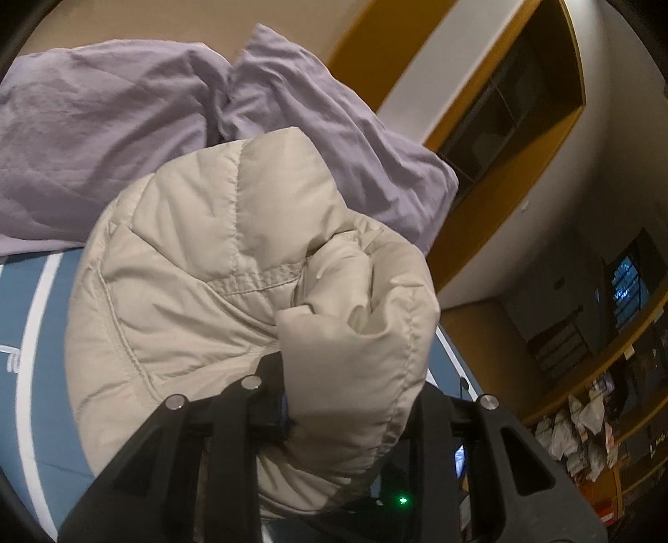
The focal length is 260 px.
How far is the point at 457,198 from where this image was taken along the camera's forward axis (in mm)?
1485

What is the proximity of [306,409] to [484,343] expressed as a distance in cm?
304.3

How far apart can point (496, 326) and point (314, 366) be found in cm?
386.2

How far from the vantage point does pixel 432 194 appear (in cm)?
57.5

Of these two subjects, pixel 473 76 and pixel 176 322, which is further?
pixel 473 76

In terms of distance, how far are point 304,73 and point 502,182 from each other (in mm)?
1461

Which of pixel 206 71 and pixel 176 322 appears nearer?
pixel 176 322

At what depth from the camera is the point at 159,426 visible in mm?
53

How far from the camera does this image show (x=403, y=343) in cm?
6.8

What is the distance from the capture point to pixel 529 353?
119.53 inches

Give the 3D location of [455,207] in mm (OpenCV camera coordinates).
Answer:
(801, -430, 1507)

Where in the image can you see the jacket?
(217, 267)

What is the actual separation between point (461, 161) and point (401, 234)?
3.461 ft

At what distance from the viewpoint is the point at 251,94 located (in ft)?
0.98

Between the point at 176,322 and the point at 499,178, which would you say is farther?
the point at 499,178

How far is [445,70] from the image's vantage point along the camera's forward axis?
417 mm

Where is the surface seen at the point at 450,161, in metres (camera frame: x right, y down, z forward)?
(0.643, -0.615, 1.213)

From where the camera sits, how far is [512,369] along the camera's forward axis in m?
2.45
